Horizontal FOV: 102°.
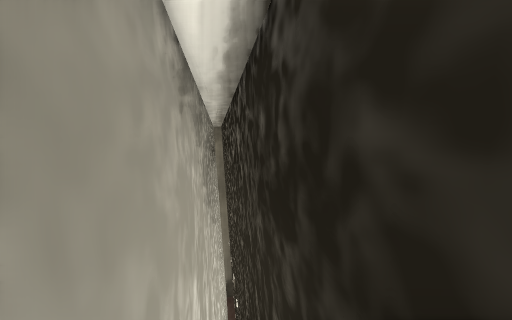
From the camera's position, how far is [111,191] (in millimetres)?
77

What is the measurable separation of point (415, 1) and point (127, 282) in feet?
0.458

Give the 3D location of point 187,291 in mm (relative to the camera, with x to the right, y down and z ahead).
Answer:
(-67, 129, 203)

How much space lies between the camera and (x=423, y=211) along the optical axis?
0.207 ft

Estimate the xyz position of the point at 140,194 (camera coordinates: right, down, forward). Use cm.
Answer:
(-5.8, 1.7, 10.4)

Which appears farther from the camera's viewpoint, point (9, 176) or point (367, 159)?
point (367, 159)

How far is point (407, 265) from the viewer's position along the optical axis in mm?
70

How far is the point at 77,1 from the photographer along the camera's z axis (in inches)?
2.55

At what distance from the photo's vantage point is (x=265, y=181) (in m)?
0.282

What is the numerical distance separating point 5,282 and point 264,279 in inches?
14.23

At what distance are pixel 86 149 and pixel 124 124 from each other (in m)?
0.031

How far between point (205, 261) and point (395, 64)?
424mm

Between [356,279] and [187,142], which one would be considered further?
[187,142]

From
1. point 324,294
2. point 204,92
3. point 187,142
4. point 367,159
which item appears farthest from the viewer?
point 204,92

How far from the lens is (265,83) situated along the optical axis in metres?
0.242

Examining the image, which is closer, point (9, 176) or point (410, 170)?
point (9, 176)

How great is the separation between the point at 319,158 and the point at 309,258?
0.078 m

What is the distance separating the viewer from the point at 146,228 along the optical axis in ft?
0.355

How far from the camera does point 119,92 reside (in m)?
0.089

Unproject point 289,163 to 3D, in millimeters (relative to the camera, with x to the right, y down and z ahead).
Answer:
(29, 3, 180)

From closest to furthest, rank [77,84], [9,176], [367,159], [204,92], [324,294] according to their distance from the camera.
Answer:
[9,176], [77,84], [367,159], [324,294], [204,92]

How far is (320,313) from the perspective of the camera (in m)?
0.140

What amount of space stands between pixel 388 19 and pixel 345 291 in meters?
0.123
